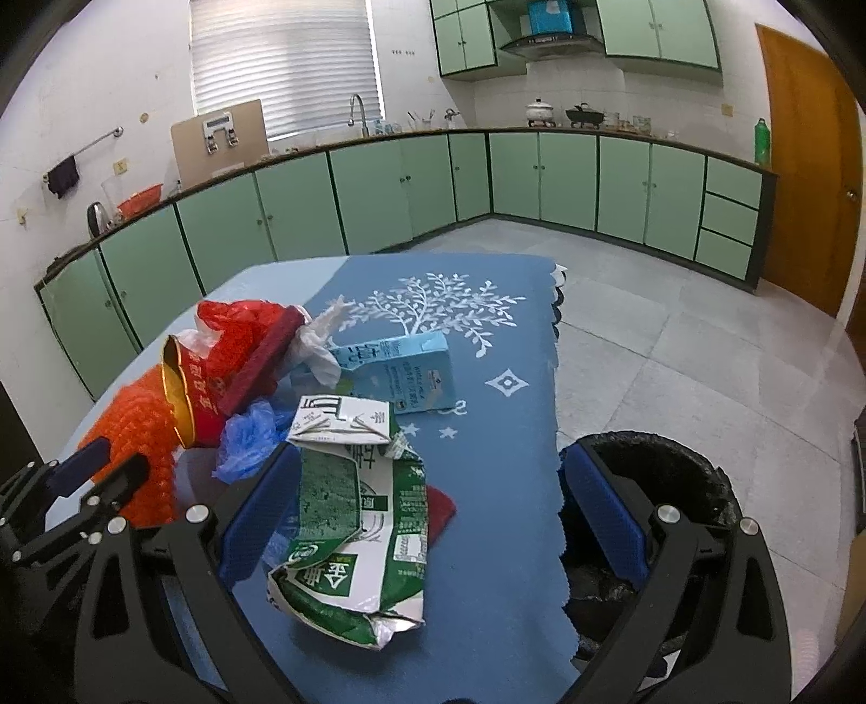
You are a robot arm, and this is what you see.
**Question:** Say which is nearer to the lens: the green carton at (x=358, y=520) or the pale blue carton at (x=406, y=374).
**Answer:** the green carton

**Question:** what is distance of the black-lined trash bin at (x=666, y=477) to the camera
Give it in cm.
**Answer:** 39.9 cm

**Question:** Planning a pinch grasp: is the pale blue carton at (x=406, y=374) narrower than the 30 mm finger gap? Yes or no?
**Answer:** no

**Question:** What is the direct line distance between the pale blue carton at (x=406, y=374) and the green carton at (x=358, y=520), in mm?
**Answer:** 110 mm

